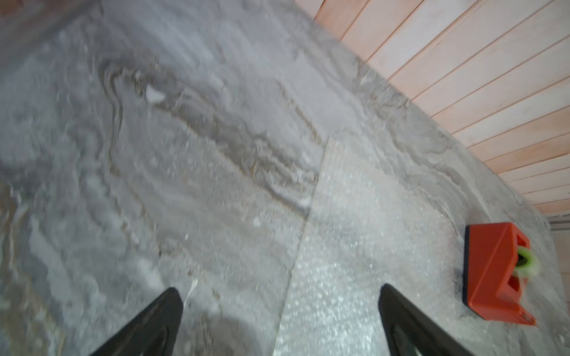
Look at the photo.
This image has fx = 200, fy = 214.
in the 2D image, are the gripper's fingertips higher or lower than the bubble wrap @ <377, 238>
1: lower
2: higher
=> 1
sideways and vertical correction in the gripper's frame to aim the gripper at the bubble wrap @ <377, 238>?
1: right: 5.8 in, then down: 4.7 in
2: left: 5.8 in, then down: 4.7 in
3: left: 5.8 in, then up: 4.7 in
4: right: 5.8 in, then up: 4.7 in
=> 1
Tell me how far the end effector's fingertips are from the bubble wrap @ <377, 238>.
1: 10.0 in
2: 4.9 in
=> 1
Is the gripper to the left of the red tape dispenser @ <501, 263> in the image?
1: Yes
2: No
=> 1
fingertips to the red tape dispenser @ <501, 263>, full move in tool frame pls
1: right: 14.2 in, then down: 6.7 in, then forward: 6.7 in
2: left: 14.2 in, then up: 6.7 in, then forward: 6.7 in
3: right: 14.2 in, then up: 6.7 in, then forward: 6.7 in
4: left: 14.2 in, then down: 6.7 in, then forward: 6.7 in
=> 1
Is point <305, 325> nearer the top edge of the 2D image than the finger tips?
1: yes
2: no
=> 2
